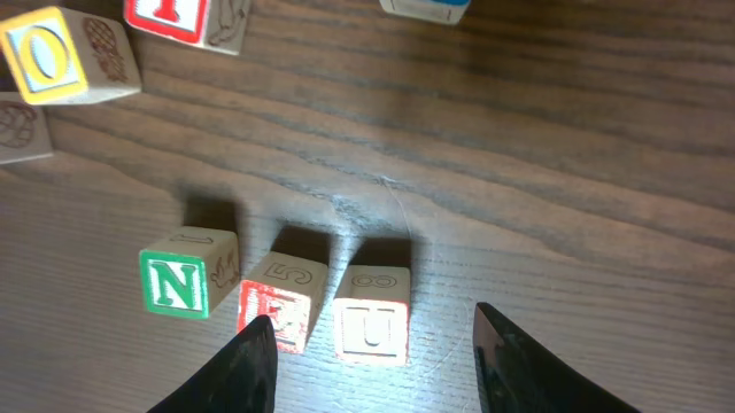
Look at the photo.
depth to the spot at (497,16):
139 millimetres
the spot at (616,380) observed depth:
173 millimetres
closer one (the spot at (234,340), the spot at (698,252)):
the spot at (234,340)
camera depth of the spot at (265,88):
158 millimetres
